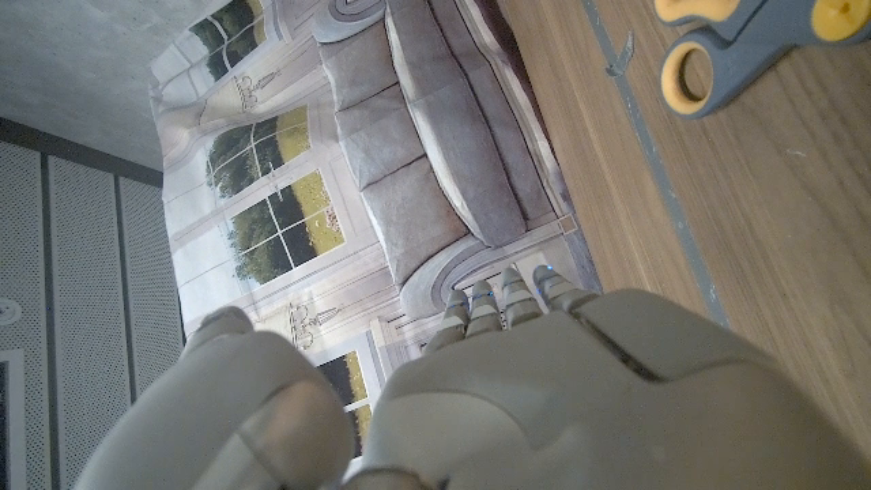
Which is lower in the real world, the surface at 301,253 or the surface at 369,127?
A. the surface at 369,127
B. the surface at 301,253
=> A
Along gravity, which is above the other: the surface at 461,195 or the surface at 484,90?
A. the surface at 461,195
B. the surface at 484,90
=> A
